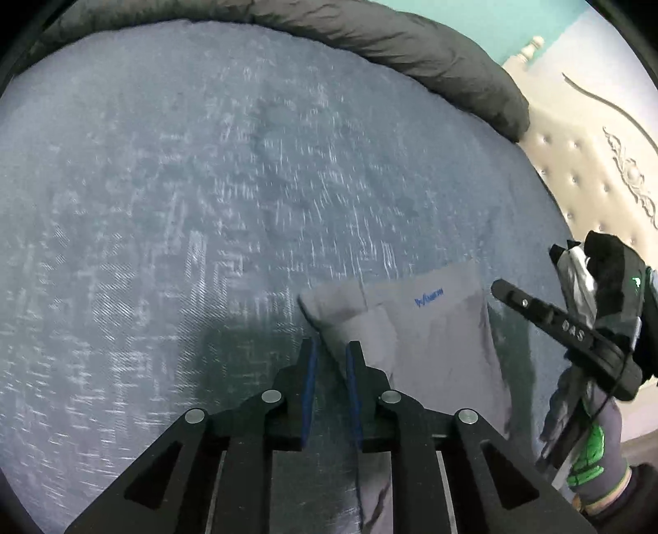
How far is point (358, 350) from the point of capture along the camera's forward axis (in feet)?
0.356

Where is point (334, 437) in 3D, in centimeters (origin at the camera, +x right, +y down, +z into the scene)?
(0.1, 9.3, 13.1)

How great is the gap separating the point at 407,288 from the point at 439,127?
0.431m

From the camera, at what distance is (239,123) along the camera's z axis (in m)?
0.197

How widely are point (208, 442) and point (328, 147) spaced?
0.255m

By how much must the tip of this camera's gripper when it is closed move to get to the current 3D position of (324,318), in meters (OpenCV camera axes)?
(-0.005, -0.012, 0.024)

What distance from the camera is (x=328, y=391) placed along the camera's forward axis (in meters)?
0.141

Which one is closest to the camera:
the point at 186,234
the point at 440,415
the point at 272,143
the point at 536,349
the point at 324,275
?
the point at 440,415

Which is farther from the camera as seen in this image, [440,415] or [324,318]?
[324,318]

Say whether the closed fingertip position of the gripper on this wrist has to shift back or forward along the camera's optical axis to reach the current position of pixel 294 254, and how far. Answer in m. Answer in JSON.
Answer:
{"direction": "forward", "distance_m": 0.036}

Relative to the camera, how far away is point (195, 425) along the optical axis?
0.059 meters

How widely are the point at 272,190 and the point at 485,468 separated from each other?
0.654 ft

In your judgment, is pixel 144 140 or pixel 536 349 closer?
pixel 144 140

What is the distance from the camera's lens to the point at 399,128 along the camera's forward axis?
328 millimetres

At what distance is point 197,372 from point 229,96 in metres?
0.271

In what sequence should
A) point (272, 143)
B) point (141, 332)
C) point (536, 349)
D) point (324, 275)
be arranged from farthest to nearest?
point (536, 349) > point (272, 143) > point (324, 275) > point (141, 332)

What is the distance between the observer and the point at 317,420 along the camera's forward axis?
0.131 meters

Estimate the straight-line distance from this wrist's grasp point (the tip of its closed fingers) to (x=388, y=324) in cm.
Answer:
5.3

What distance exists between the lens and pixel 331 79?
32.5cm

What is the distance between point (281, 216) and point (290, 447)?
148 mm

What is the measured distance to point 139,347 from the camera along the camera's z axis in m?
0.103

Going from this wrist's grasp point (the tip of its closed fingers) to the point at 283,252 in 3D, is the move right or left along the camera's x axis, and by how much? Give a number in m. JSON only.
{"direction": "left", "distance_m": 0.032}

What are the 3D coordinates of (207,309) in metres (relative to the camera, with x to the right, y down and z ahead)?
(-0.069, 0.016, 0.129)

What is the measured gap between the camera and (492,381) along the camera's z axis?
197mm

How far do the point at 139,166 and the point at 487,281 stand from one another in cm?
36.0

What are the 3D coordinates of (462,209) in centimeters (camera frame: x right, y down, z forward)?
(17.3, -9.5, 29.9)

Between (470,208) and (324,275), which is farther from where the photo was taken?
(470,208)
